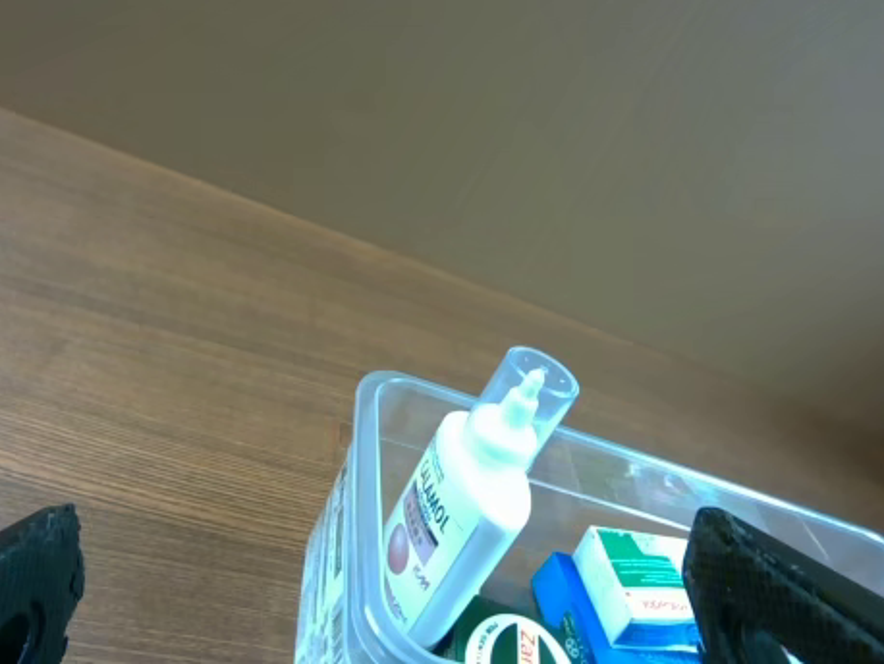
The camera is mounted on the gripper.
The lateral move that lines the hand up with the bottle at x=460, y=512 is 2.8 cm right.
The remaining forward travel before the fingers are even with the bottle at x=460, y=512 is 10.6 cm.
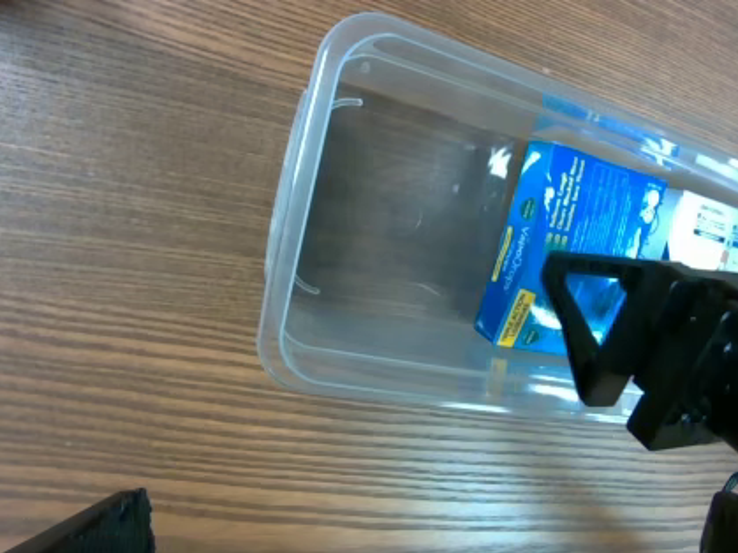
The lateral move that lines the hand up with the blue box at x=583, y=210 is 8.2 cm right.
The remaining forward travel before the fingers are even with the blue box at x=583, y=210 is 23.0 cm.
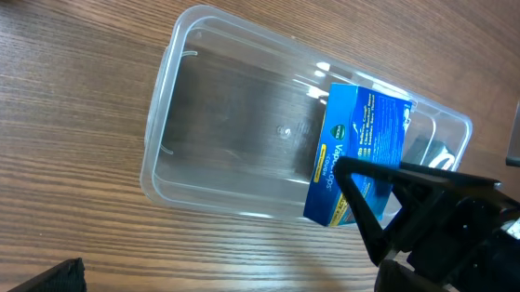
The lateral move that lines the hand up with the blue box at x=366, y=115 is 10.2 cm right.
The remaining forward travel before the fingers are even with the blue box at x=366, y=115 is 15.1 cm.
